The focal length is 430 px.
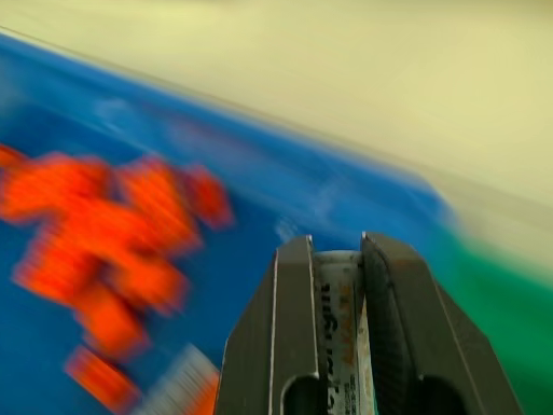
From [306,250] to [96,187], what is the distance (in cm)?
21.6

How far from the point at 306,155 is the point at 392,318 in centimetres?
14.1

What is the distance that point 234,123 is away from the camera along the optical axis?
210 mm

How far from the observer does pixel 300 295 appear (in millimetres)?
69

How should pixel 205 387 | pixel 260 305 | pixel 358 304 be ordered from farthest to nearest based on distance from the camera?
pixel 205 387 → pixel 358 304 → pixel 260 305

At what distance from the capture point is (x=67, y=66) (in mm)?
247

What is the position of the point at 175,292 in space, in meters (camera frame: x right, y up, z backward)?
(-0.054, -0.046, -0.226)

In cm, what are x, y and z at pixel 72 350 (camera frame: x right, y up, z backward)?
(-10.7, -7.5, -22.0)

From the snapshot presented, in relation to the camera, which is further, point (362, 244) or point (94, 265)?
point (94, 265)

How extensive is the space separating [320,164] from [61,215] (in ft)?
0.536

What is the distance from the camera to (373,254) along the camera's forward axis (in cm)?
8.5

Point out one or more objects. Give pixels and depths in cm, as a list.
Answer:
- battery (342, 368): 8.9 cm

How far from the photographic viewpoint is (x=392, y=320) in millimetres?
67

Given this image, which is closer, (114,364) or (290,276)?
(290,276)

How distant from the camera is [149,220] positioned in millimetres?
244

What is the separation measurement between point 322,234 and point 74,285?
0.139m

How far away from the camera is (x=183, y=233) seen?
24.1 centimetres

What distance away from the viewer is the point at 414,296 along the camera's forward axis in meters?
0.068
